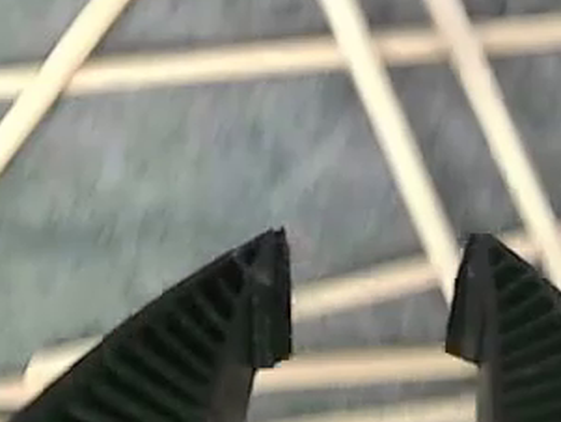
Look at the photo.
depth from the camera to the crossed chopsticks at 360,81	17.1 centimeters
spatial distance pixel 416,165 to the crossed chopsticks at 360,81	2.2 centimeters
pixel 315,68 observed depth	17.3 centimeters
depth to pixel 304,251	19.1 centimeters
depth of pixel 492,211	18.5 centimeters
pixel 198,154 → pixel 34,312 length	5.4 centimeters
